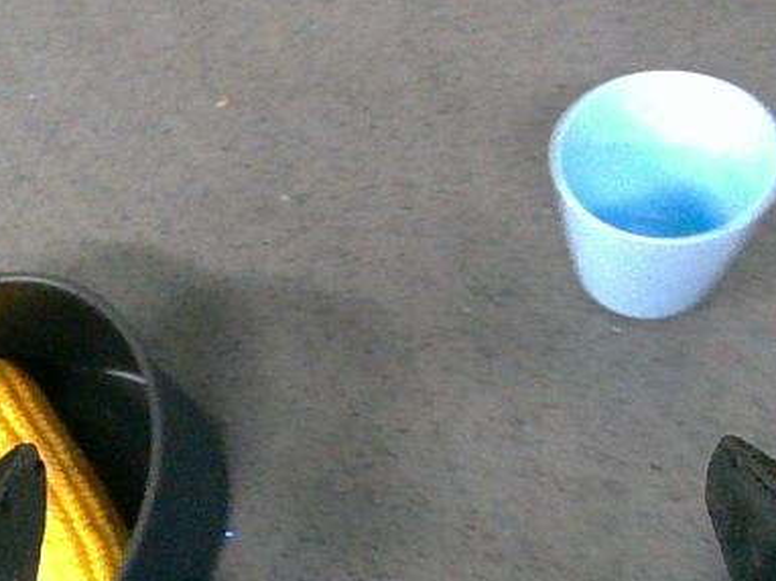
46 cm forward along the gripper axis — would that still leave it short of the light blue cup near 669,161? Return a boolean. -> false
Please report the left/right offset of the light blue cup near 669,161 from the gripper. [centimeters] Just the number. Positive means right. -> +13.7
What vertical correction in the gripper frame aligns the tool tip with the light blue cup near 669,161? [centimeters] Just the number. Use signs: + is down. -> +5.0
